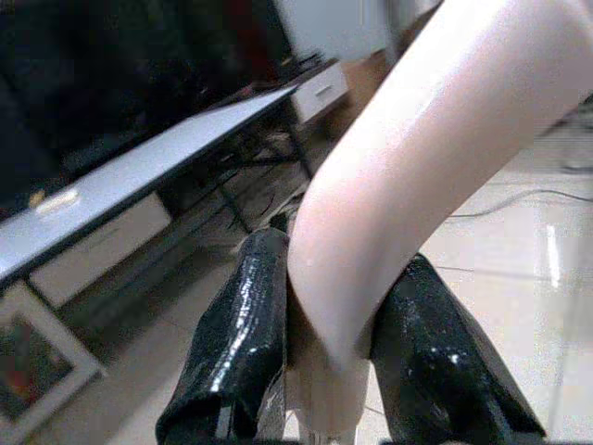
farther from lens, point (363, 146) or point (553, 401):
Point (553, 401)
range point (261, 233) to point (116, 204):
72.9cm
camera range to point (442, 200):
6.2cm
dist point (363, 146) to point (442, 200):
1.6cm
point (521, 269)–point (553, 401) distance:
35.2cm
